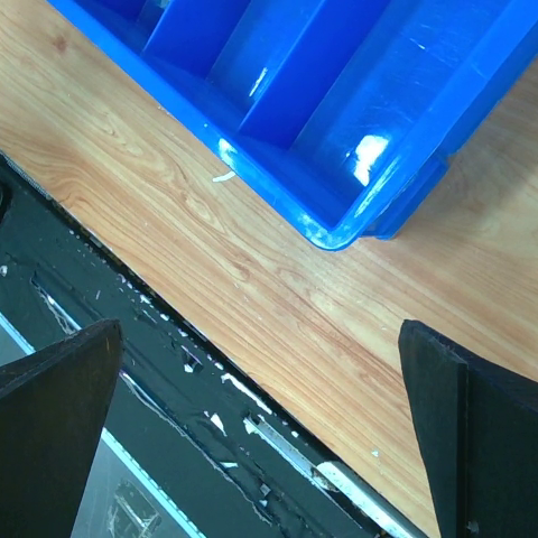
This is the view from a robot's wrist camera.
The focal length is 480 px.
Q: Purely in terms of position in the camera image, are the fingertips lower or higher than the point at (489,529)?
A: higher
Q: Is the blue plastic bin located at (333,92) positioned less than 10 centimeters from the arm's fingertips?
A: nope
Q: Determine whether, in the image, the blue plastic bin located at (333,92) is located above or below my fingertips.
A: above
